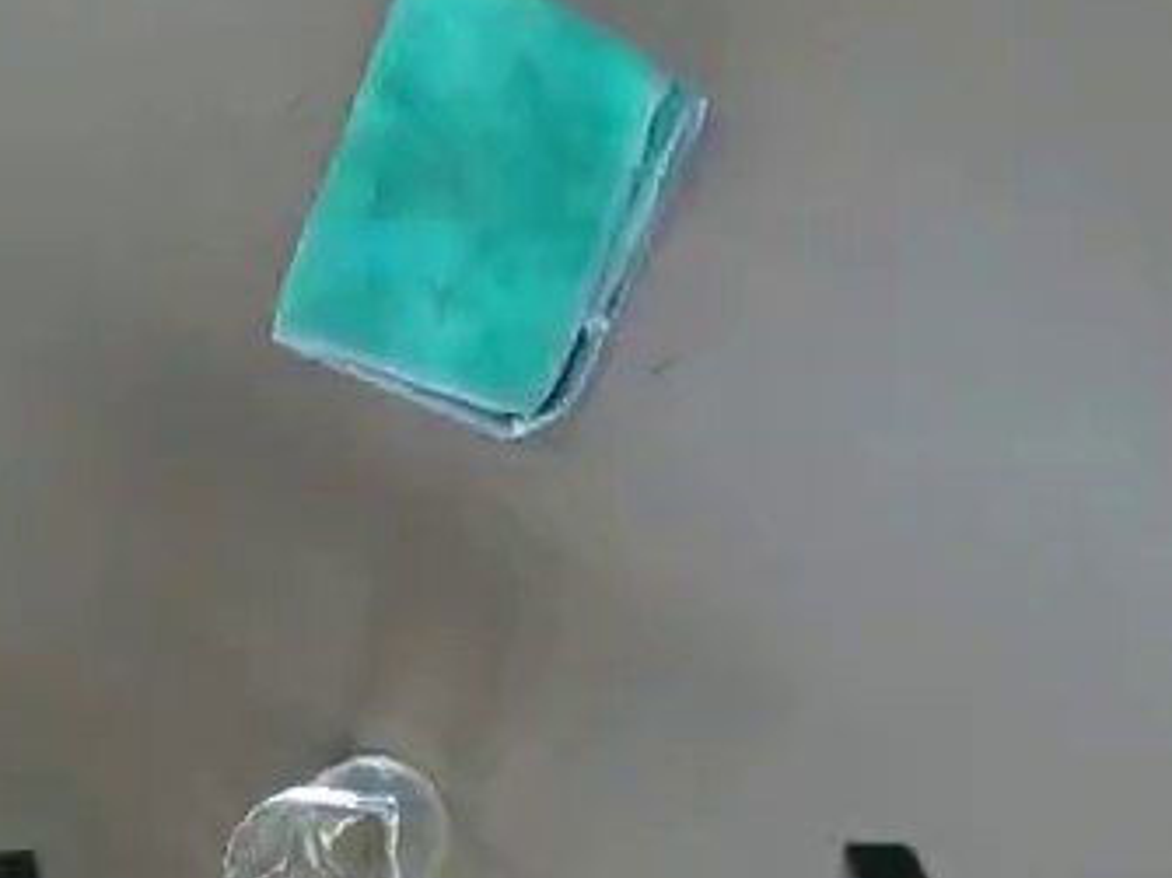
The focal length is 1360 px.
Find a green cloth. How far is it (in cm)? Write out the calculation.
Pixel: (474, 236)
Opposite edges: (409, 393), (567, 11)
Size in pixels = √((567 − 409)² + (393 − 11)²) = 413 px
Actual size ≈ 14.5 cm
Depth = focal length × actual size / size in pixels = 1360 × 14.5 / 413 = 47.7 cm
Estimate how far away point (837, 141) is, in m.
0.472
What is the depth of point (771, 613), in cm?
46.6
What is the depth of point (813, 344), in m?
0.469
